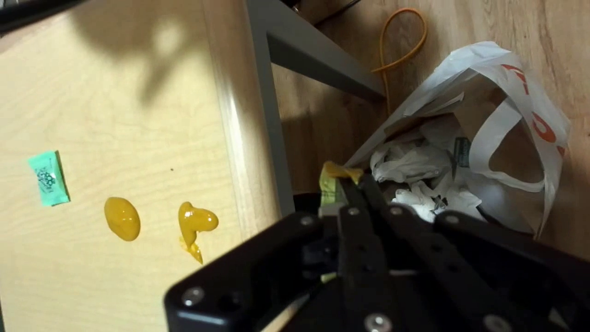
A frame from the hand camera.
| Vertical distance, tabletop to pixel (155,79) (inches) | 0.0 |
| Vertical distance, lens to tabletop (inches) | 8.6 |
